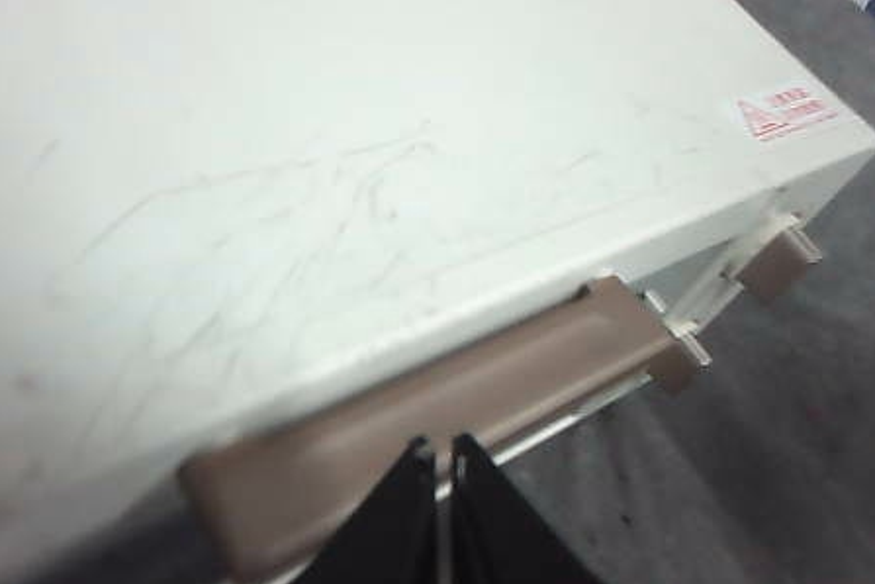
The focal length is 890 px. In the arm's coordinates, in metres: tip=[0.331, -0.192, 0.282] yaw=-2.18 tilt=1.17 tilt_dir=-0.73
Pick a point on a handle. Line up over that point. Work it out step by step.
Handle: pixel (431, 414)
Going straight down, the gripper lands at: (371, 575)
Error right in the image: about 0.014 m
Error up in the image: about 0.045 m
Image right, in the arm's axes = (cos(yaw), sin(yaw)) = (cos(-2.18), sin(-2.18)) = (-0.572, -0.820)
Image up, in the arm's axes = (-sin(yaw), cos(yaw)) = (0.820, -0.572)
Move = error right * image right + error up * image up = 0.014 * (-0.572, -0.820) + 0.045 * (0.820, -0.572) = (0.029, -0.037) m
New position = tip + move = (0.331, -0.192) + (0.029, -0.037) = (0.360, -0.229) m
Length of the move = sqrt(0.029^2 + (-0.037)^2) = 0.047 m
Lined up before the move (within 0.02 m)? 0.047 >= 0.02, so no
